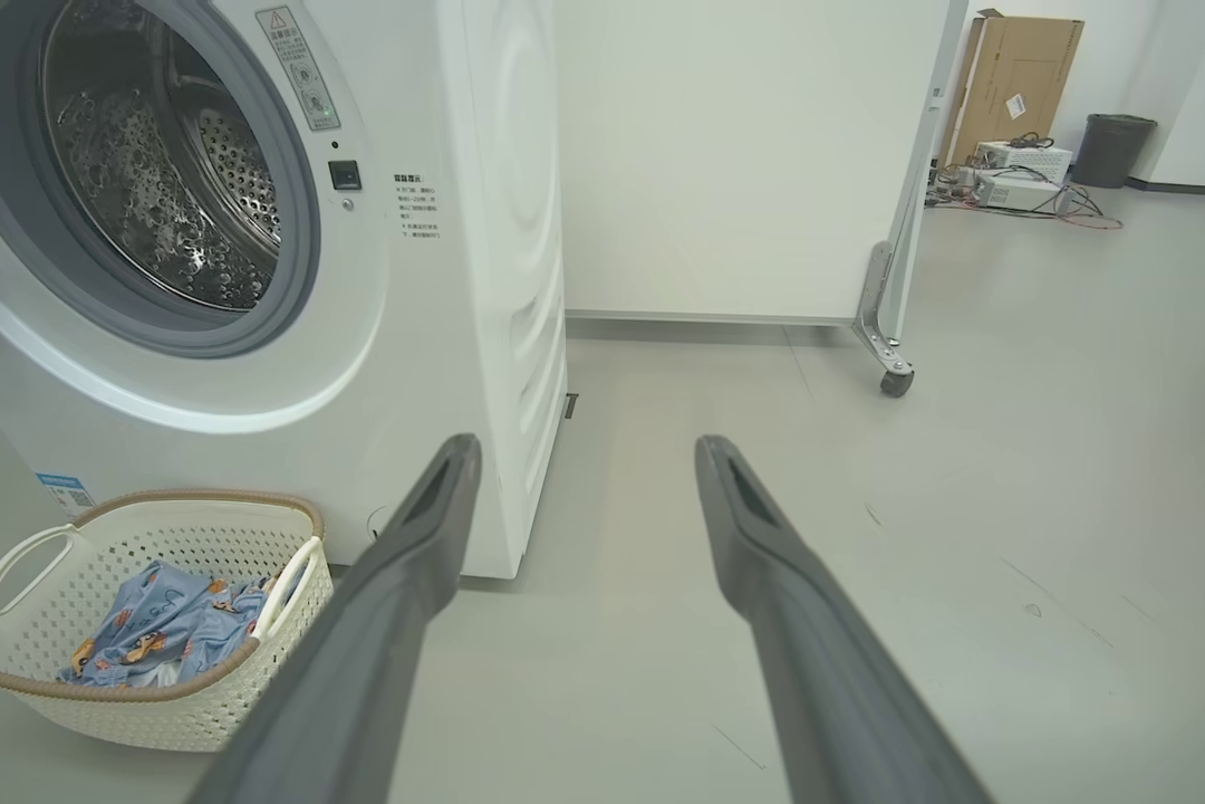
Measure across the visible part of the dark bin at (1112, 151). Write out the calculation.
Real size ≈ 22.2 cm
Edges: (1082, 142), (1137, 158)
Apparent size = √((1137 - 1082)² + (158 - 142)²) = 57 px
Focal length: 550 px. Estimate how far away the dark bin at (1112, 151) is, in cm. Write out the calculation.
Distance = focal length · real size / apparent size = 550 · 22.2 / 57 = 214.2 cm
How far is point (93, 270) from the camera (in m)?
0.515
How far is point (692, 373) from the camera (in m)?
1.061
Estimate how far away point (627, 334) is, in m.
1.214
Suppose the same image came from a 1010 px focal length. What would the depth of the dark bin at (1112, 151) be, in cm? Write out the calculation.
Distance = focal length · real size / apparent size = 1010 · 22.2 / 57 = 393.4 cm
